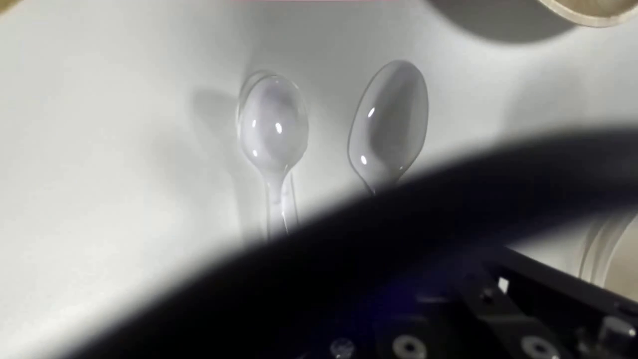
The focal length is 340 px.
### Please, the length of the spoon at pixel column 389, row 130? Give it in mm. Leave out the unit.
89

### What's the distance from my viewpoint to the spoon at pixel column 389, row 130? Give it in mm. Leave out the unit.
226

